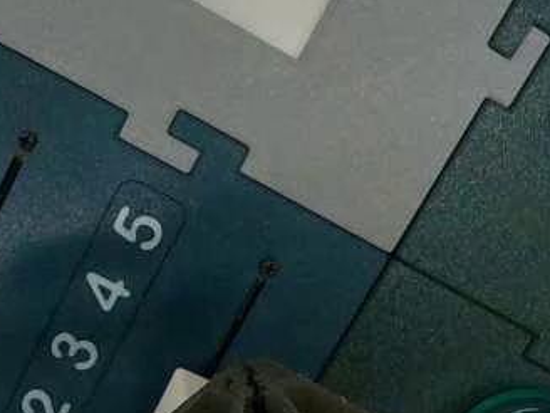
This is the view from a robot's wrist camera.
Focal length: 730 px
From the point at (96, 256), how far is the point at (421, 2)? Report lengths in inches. 3.3 inches
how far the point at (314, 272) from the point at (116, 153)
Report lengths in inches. It's about 1.9 inches.
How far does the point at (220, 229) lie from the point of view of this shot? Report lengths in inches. I'd say 6.0 inches.
